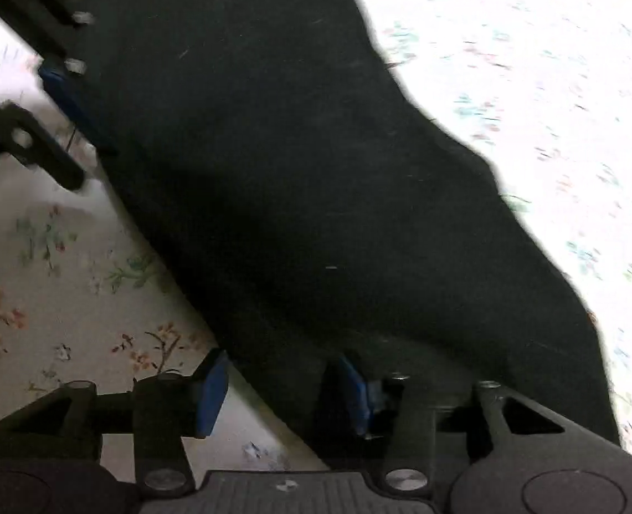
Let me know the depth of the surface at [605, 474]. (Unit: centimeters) 5.1 cm.
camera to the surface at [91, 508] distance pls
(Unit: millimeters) 45 mm.
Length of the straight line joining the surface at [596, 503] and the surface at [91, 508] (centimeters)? 7.8 cm.
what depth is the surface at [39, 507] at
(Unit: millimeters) 42 mm.
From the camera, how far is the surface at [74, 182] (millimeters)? 159 mm.
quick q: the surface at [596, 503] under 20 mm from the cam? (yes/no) No.
